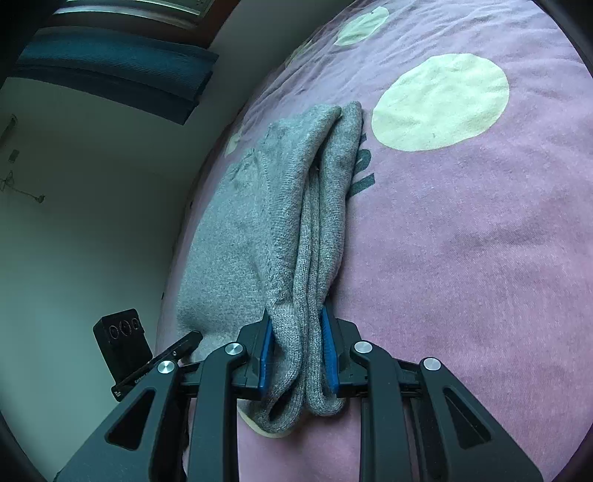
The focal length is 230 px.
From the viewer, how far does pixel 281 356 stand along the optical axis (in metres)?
0.092

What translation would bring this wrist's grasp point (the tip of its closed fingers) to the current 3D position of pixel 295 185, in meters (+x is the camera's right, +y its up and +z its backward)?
(-0.003, 0.072, -0.001)

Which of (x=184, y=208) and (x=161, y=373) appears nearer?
(x=161, y=373)

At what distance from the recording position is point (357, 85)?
169mm

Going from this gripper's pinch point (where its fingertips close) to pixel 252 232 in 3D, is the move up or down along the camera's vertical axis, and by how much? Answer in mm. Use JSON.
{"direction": "up", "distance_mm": 46}

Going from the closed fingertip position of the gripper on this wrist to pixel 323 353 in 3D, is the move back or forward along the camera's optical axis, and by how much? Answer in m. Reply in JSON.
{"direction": "back", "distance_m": 0.035}

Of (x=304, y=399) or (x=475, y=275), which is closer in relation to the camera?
(x=475, y=275)

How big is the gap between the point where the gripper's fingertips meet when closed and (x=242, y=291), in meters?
0.045

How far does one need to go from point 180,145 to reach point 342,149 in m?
0.946

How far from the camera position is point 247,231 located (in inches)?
6.54

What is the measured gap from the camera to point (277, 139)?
0.609 ft

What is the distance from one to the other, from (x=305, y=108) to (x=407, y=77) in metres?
0.149

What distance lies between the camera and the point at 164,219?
100.4 centimetres

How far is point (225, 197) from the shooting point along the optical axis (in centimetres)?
24.0

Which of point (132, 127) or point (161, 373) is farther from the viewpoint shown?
point (132, 127)

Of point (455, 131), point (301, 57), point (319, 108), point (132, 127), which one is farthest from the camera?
point (132, 127)

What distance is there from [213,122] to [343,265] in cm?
83.2

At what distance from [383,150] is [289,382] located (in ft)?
0.441

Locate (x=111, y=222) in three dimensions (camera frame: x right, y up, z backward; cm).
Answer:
(-90.0, 11.5, -80.4)

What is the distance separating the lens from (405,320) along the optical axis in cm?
8.3

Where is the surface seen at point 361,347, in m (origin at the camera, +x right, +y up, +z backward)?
(0.024, -0.038, -0.077)

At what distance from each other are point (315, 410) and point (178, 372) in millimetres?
60

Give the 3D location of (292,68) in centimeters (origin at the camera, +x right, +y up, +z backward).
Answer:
(-1.4, 36.9, -36.3)

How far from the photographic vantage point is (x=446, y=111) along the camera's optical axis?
0.296 feet

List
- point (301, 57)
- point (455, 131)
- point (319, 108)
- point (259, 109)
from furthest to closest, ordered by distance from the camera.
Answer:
point (259, 109)
point (301, 57)
point (319, 108)
point (455, 131)

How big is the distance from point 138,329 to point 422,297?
318mm

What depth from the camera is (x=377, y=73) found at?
150mm
